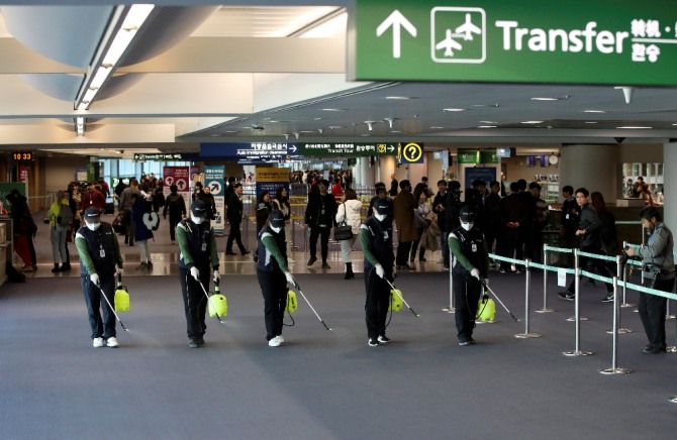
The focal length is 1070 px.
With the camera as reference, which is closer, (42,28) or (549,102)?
(42,28)

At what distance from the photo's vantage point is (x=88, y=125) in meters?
25.5

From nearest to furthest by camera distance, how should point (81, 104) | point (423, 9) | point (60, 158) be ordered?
1. point (423, 9)
2. point (81, 104)
3. point (60, 158)

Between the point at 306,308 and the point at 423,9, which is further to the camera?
the point at 306,308

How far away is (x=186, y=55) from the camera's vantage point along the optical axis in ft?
39.4

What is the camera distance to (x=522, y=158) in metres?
64.1

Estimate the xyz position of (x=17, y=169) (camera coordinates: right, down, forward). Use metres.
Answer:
(-14.95, -2.38, 49.66)

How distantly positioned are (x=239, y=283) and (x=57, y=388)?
31.8ft

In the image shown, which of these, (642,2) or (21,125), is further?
(21,125)

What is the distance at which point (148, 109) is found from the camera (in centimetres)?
1591

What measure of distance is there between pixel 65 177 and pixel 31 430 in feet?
183

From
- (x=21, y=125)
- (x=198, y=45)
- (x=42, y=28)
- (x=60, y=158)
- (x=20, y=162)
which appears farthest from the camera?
(x=60, y=158)

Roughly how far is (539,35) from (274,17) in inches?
294

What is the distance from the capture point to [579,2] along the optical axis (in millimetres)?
6004

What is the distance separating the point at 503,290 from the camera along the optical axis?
62.3ft

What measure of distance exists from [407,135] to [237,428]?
17851mm

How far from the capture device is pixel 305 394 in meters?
10.5

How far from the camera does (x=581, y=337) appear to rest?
1395cm

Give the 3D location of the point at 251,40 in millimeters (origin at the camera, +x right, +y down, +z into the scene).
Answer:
(-986, -2024, 12023)

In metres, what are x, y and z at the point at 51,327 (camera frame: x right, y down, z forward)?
(-4.06, 1.52, 15.05)

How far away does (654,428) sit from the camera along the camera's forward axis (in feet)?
29.8

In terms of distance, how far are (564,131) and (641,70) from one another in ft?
64.2

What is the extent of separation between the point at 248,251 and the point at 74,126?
223 inches
